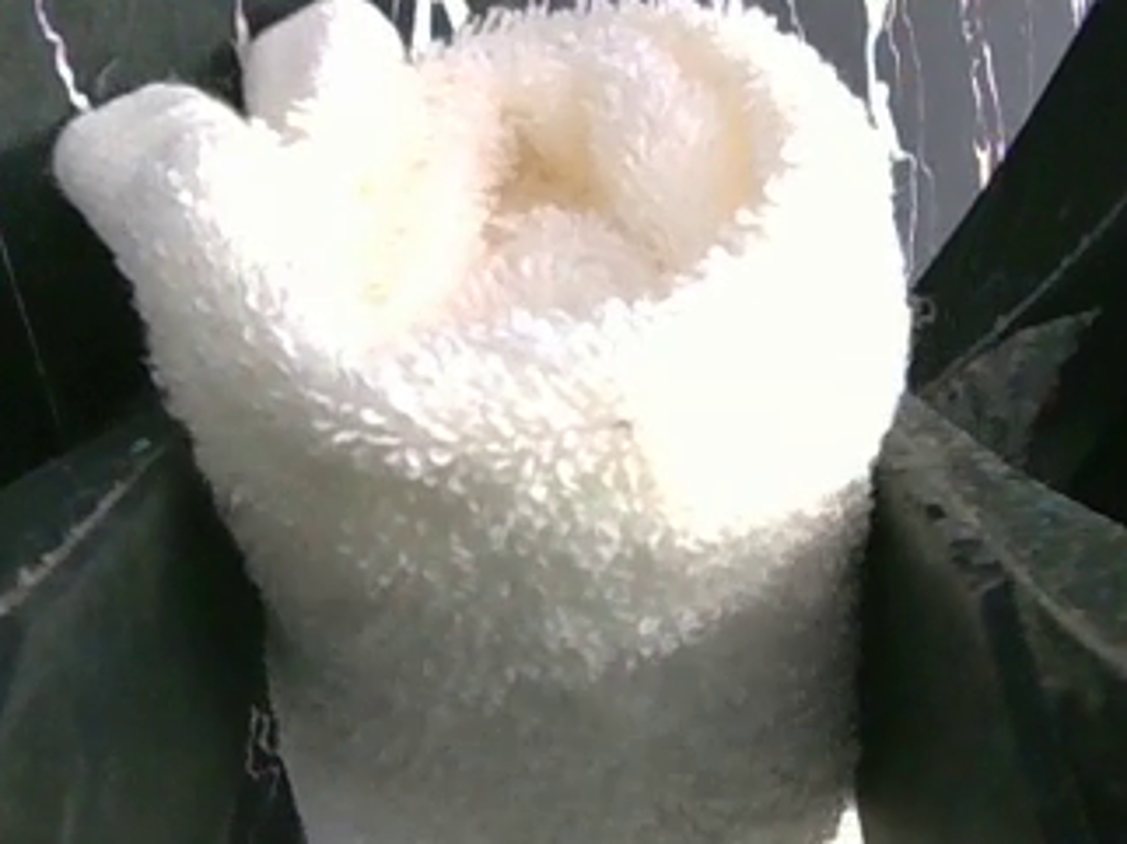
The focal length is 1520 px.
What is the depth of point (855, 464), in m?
0.112
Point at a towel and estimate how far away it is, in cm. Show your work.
Pixel: (516, 264)
Endpoints: (269, 613), (902, 376)
Span in pixels = sqrt((902 - 269)^2 + (613 - 376)^2) = 676 px
Actual span: about 5.2 cm
Depth = focal length * actual span / span in pixels = 1520 * 5.2 / 676 = 11.7 cm
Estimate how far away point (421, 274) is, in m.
0.116
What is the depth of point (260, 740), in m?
0.157
